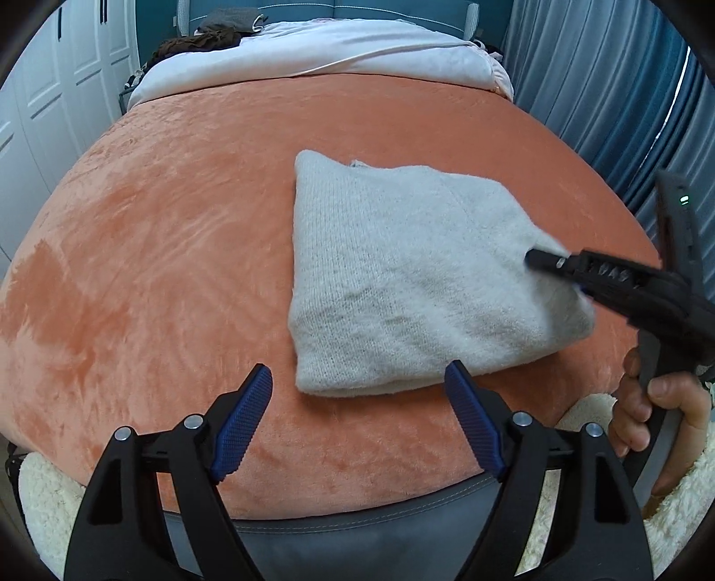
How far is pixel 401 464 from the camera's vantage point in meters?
0.170

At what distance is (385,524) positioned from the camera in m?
0.137

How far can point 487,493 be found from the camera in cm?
15.3

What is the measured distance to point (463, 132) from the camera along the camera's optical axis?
19.52 inches

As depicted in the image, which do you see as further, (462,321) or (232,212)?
(232,212)

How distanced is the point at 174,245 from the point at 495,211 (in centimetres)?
34.0

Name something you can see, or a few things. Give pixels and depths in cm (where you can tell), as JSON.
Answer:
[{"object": "folded grey knit garment", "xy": [401, 286], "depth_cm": 18.0}, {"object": "white duvet", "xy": [340, 54]}]

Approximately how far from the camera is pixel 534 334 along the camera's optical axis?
17.8cm

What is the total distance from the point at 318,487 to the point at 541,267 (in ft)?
0.781

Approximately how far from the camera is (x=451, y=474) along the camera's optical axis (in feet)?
0.547

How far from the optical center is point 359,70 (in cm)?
77.6

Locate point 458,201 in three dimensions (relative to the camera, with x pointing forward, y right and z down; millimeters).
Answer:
(240, 97, -87)

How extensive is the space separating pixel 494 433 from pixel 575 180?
2.531ft

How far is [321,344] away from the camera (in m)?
0.167

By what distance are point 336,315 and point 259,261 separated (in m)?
0.125

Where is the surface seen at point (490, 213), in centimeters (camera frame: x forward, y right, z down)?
(23.6, 12.9, -7.6)

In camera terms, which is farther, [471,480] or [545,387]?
[545,387]

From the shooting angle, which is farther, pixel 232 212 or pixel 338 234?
pixel 232 212
